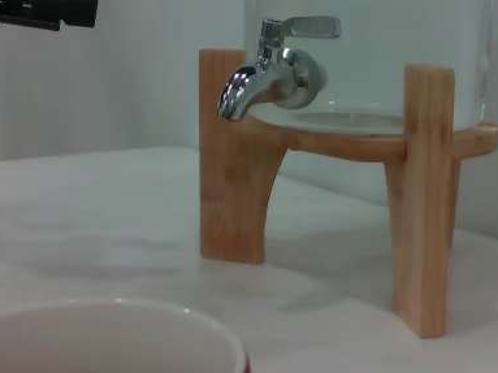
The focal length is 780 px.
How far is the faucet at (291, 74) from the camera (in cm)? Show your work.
Physical span ≈ 4.0 cm
Opposite edges: (257, 54), (319, 91)
Span in the image = √((319 - 257)² + (91 - 54)²) = 72 px
Depth = focal length × physical span / span in the image = 780 × 4.0 / 72 = 43.3 cm
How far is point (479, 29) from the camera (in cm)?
44.5
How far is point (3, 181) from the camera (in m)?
0.74
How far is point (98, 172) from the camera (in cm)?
79.3
